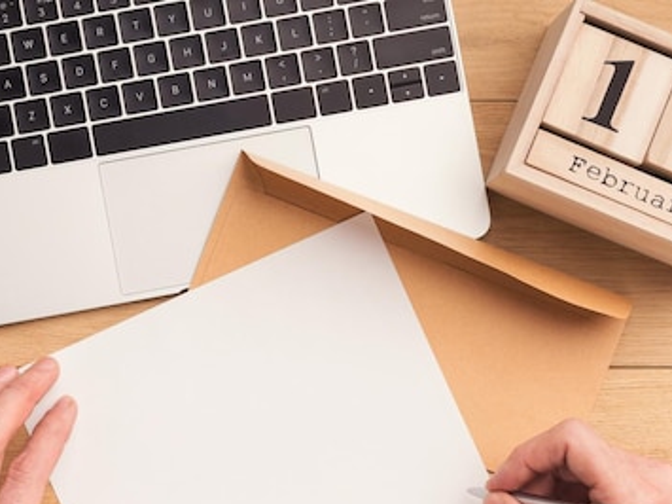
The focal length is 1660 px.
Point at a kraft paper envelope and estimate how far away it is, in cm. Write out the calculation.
Position in the image: (455, 300)
Edge pixels: (228, 186), (599, 383)
Span in pixels = √((599 − 228)² + (383 − 186)²) = 420 px
Real span ≈ 22.5 cm
Depth = focal length × real span ÷ span in pixels = 1660 × 22.5 ÷ 420 = 88.9 cm
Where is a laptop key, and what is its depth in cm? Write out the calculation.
Position in the image: (182, 126)
Edge pixels: (95, 141), (269, 110)
Span in pixels = √((269 − 95)² + (141 − 110)²) = 177 px
Real span ≈ 9.3 cm
Depth = focal length × real span ÷ span in pixels = 1660 × 9.3 ÷ 177 = 87.2 cm
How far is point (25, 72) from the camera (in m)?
0.877
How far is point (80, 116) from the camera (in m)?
0.877
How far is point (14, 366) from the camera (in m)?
0.891
